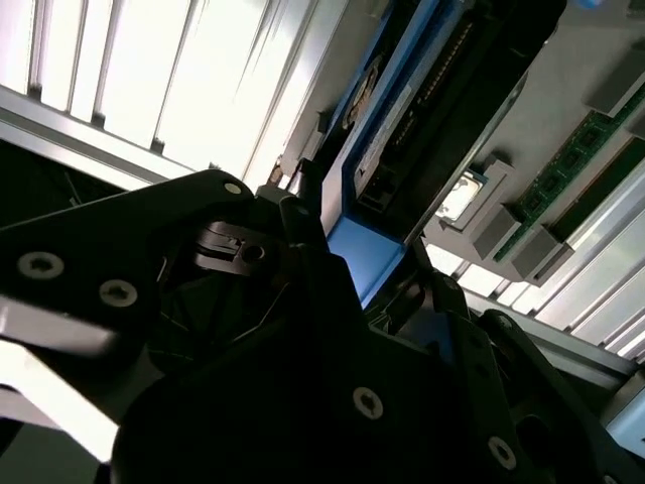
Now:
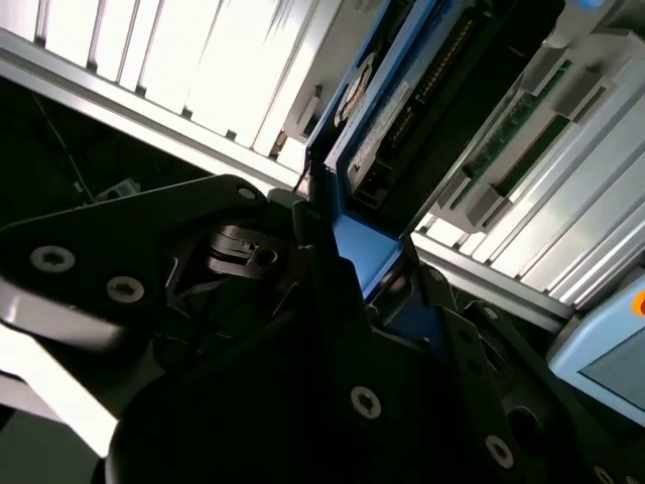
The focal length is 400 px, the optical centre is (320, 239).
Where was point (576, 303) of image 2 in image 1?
[639, 356]
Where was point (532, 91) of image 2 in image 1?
[606, 111]
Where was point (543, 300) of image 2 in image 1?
[597, 354]
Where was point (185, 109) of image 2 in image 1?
[156, 141]
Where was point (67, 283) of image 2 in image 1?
on the gripper
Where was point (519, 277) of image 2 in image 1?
[569, 330]
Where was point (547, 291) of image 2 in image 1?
[603, 345]
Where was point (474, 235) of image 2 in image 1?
[516, 283]
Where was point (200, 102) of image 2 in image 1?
[172, 131]
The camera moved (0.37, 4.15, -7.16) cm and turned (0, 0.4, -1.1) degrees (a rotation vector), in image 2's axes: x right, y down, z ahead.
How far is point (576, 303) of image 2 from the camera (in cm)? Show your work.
Match in image 1: (639, 356)
Lens distortion: small
Without the rotation = (639, 356) rotated by (0, -0.4, 1.1) degrees = (632, 361)
Shift in y = 361 − 303 = 58 px
Pixels from centre = 361 − 239 = 122 px
Depth = (focal length × move down − pixels from centre × move ahead) ÷ shift = (400 × 4.15 − 122 × (-7.16)) ÷ 58 = (1660 − (-873.52)) ÷ 58 = 2533.52 ÷ 58 = 43.7 cm
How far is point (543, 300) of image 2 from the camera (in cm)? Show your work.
Match in image 1: (597, 354)
Lens distortion: small
Without the rotation = (597, 354) rotated by (0, -0.4, 1.1) degrees = (591, 359)
Shift in y = 359 − 300 = 59 px
Pixels from centre = 359 − 239 = 120 px
Depth = (focal length × move down − pixels from centre × move ahead) ÷ shift = (400 × 4.15 − 120 × (-7.16)) ÷ 59 = (1660 − (-859.2)) ÷ 59 = 2519.2 ÷ 59 = 42.7 cm
